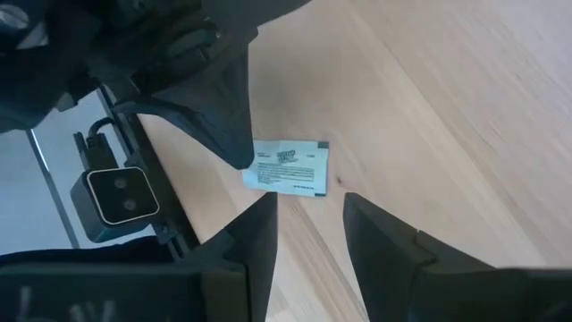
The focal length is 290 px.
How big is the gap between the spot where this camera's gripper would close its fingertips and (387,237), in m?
0.042

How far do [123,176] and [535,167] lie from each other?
238mm

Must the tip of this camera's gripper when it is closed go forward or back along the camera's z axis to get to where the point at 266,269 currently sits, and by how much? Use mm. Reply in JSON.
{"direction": "back", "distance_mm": 29}

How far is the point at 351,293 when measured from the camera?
161 millimetres

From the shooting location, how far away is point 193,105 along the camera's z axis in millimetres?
132

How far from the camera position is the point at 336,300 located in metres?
0.164

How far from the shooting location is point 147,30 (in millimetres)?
113

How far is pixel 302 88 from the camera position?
0.175 meters

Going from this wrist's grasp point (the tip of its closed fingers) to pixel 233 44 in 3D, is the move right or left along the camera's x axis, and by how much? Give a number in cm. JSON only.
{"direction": "left", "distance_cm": 3.3}

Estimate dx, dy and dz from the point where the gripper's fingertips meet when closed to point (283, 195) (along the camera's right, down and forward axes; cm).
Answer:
(-1.1, 0.4, 7.1)

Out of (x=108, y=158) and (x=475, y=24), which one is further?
(x=108, y=158)

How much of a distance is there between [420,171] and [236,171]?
11.3 centimetres

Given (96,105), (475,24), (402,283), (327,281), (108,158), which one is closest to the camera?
(402,283)

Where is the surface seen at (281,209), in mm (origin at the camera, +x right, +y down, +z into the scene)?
(-3, 32, 180)

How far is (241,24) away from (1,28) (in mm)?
65

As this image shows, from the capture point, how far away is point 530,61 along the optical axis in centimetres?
12.9

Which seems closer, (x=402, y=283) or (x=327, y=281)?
(x=402, y=283)

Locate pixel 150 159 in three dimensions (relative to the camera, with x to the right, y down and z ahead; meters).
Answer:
(-0.106, 0.000, 0.225)

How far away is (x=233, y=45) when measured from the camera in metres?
0.127

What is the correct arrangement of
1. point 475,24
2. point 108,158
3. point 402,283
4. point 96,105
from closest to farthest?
point 402,283
point 475,24
point 108,158
point 96,105

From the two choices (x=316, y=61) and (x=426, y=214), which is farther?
(x=316, y=61)

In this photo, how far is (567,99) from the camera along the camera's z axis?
4.88 inches

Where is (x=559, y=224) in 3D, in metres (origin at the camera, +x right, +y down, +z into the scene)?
(0.120, 0.028, 0.124)

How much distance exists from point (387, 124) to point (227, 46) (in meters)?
0.091

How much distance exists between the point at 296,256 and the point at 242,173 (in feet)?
0.207

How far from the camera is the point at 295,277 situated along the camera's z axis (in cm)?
17.5

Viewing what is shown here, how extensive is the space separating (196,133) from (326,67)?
84mm
